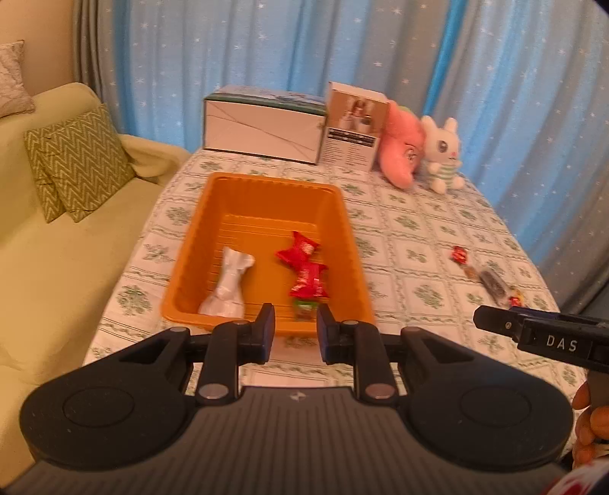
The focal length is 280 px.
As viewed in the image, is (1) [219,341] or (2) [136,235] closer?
(1) [219,341]

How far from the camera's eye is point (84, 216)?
86.2 cm

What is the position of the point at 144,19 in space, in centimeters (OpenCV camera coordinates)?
(-63.5, -91.6, 77.8)

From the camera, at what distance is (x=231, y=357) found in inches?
2.98

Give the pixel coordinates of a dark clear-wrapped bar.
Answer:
(491,282)

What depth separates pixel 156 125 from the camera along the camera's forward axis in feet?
3.630

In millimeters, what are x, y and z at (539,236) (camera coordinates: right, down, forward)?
(1072, -19, 920)

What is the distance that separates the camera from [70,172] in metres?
0.788

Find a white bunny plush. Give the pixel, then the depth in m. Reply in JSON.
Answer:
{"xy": [443, 152], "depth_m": 0.601}

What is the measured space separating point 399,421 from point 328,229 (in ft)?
1.305

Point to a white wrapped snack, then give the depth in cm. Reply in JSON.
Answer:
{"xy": [228, 284], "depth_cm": 33.5}

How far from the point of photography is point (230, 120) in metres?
0.587

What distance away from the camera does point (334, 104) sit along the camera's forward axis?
57.8cm

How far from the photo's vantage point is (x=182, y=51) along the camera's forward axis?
0.864 meters

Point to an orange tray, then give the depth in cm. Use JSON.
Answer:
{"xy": [267, 190], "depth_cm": 45.5}

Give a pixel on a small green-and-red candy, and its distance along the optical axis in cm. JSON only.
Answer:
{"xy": [305, 307], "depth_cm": 33.8}

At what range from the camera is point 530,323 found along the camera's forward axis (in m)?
0.129

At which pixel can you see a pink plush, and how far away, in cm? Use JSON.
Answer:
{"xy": [402, 149], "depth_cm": 63.6}

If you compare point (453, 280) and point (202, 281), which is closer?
point (202, 281)

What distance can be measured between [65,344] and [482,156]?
4.797 feet

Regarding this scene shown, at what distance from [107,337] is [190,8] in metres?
1.104

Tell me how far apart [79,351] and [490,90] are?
1471mm

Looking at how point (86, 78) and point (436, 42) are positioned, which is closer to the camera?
point (436, 42)
